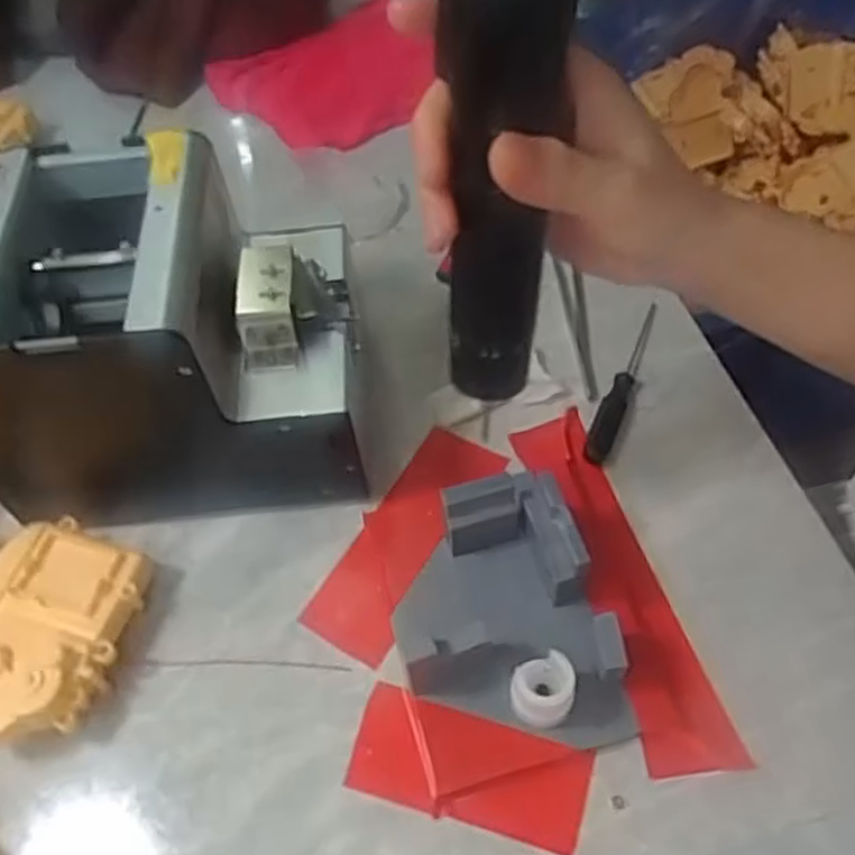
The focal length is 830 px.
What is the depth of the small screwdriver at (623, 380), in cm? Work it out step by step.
Edge pixels: (656, 305), (589, 462)
Actual size parallel to the image plane ~ 9.5 cm
Apparent size = sqrt((656 - 589)**2 + (462 - 305)**2) = 171 px
Distance from the camera = focal length * actual size / apparent size = 830 * 9.5 / 171 = 46.1 cm
